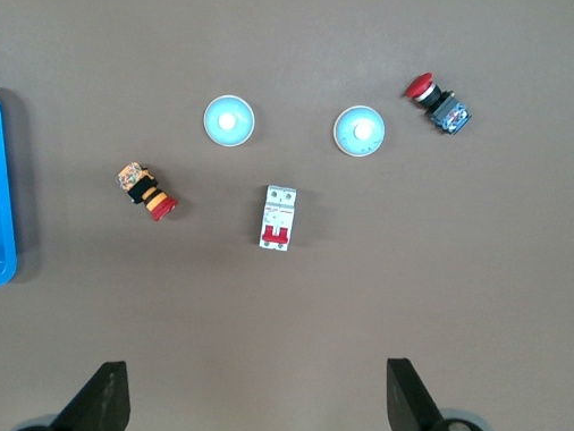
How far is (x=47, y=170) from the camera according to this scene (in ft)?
1.89

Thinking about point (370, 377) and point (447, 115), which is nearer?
point (447, 115)

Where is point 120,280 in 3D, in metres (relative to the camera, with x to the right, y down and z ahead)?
(-0.232, 0.091, 0.611)

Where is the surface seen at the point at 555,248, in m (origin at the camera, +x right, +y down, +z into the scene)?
(0.368, 0.046, 0.599)

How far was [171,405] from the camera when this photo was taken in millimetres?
655

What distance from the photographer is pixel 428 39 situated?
0.54 metres

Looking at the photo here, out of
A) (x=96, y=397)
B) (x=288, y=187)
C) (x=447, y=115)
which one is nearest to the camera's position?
(x=96, y=397)

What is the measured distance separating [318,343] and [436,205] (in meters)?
0.25

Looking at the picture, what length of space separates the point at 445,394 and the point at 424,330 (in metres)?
0.11

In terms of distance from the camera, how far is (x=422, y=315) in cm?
62.2

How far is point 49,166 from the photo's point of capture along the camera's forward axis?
1.889ft

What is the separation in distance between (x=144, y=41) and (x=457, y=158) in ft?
1.40

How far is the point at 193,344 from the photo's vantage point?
2.076 ft

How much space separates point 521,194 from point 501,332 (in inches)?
7.92

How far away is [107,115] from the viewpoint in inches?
22.12

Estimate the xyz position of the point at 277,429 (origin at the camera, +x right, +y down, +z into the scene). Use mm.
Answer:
(-14, 322, 664)

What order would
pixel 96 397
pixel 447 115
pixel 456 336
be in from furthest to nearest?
pixel 456 336 → pixel 447 115 → pixel 96 397

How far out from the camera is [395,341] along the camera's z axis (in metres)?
0.63

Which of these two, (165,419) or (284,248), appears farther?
(165,419)

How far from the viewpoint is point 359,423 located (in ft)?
2.17

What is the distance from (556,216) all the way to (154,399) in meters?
0.63

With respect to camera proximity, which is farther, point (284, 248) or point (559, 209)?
point (559, 209)

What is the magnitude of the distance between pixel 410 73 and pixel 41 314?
0.60 meters
